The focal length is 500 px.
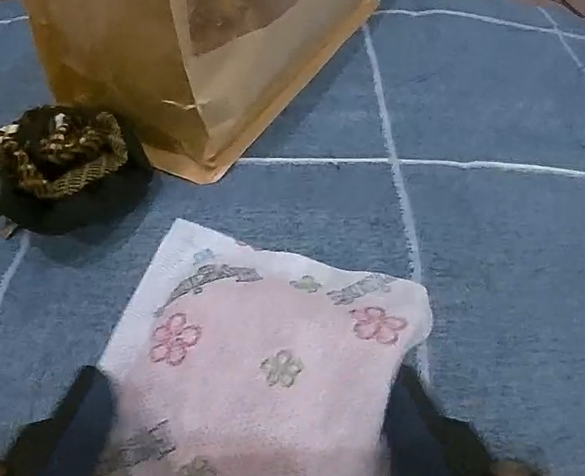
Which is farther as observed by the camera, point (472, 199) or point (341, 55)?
point (341, 55)

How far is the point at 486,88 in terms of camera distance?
0.682ft

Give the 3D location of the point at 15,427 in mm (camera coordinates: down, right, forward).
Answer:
(50, -71, 109)

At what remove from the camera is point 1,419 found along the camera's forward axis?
110 mm

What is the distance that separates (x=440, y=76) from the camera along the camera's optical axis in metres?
0.212

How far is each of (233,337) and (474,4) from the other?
25.5 cm

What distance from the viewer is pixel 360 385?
11.0 centimetres

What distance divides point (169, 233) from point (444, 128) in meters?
0.114

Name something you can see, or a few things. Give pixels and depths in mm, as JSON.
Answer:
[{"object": "pink flower-printed tissue pack", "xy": [265, 426], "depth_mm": 102}, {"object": "blue checked cloth", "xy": [532, 215], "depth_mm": 161}]

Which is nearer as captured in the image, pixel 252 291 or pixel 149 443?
pixel 149 443

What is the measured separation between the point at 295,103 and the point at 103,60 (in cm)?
7.9

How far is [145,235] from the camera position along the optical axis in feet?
0.494

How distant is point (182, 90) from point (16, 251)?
0.075m

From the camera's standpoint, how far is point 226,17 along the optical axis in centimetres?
13.6

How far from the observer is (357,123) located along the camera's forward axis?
0.614ft

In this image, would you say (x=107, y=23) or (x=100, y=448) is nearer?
(x=100, y=448)

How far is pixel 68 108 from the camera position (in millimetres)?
163

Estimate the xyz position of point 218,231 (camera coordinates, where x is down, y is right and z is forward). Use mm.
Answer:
(-2, -23, 153)
